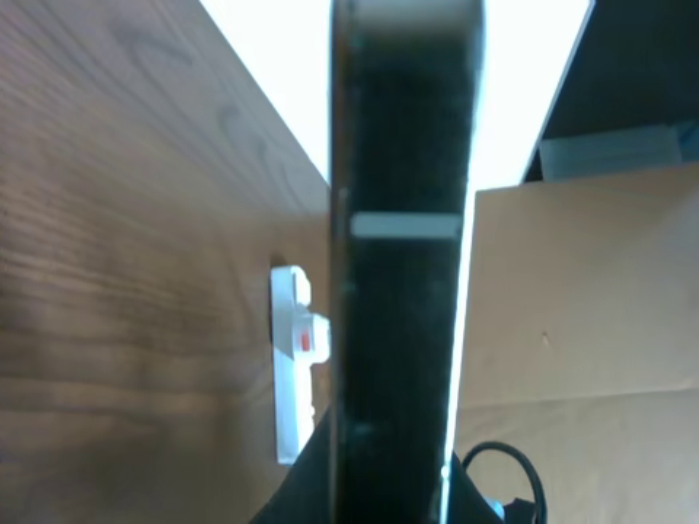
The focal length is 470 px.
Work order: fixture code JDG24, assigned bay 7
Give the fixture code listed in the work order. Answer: The fixture code is JDG24.
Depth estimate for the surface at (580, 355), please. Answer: 829 millimetres
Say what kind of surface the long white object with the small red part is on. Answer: The long white object is on a brown wood-grain surface.
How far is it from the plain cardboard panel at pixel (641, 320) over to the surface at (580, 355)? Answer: 125 millimetres
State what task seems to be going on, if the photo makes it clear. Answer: The photo doesn't make the task clear, as a dark bar blocks much of the view and nothing is plainly being handled.
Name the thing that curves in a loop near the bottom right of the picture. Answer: A black cable
